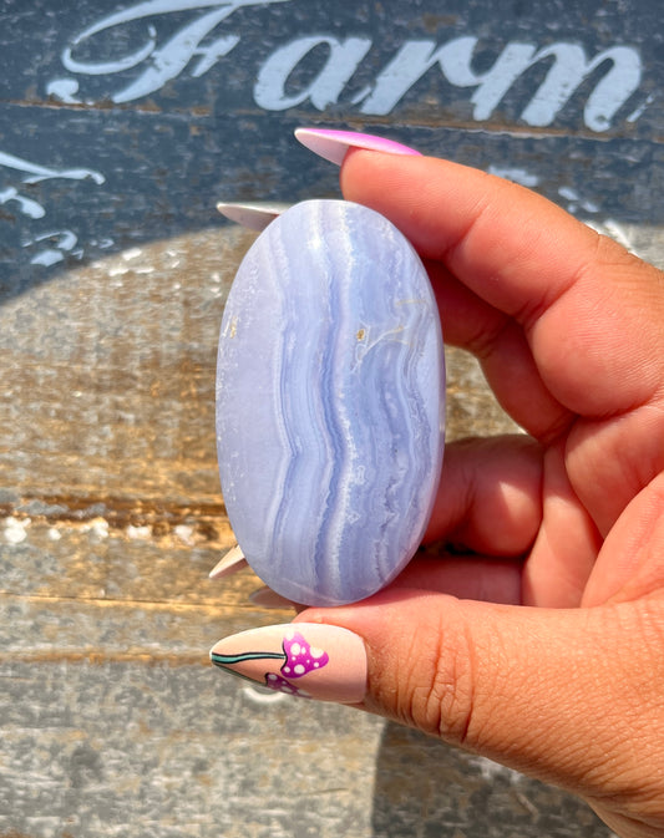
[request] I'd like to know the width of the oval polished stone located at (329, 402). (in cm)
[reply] Just about 3.9 cm.
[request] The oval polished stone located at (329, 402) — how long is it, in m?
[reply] 0.070 m or so.
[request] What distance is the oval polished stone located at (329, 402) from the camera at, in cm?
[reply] I'd estimate 21.3 cm.
